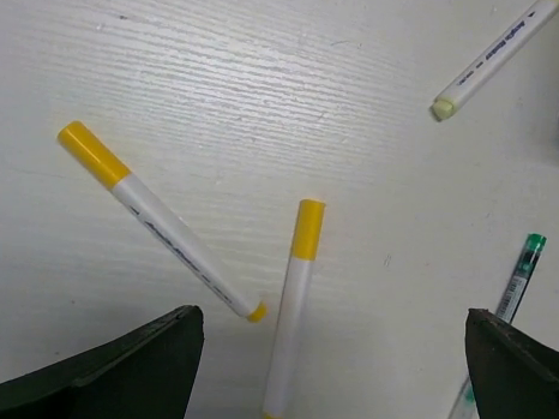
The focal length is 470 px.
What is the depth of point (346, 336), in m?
0.265
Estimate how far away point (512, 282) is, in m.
0.293
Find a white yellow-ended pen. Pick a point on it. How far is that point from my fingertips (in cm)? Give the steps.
Where the fingertips would meet: pixel (331, 318), depth ≈ 14.9 cm
White yellow-ended pen: pixel (76, 137), depth ≈ 20.2 cm
Ahead = object depth − fingertip depth = 20.2 − 14.9 = 5.3 cm
Right of the fingertips ≈ -11.2 cm
Down from the fingertips ≈ -7.2 cm
Straight-line distance = √(ahead² + right² + down²) = √(5.3² + (-11.2)² + (-7.2)²) = 14.3 cm
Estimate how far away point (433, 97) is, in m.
0.259
